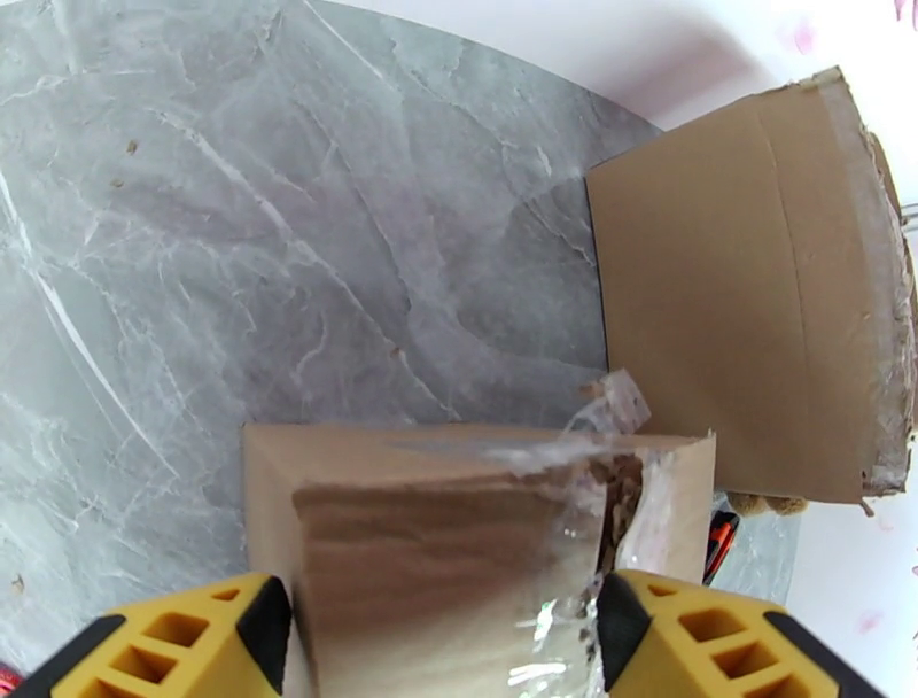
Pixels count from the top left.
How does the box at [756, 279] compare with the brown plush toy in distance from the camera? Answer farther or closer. Closer.
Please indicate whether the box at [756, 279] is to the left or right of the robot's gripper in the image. Right.
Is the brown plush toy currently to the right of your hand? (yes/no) Yes.
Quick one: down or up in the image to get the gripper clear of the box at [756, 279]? Down.
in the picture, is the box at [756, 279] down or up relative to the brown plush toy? Up.
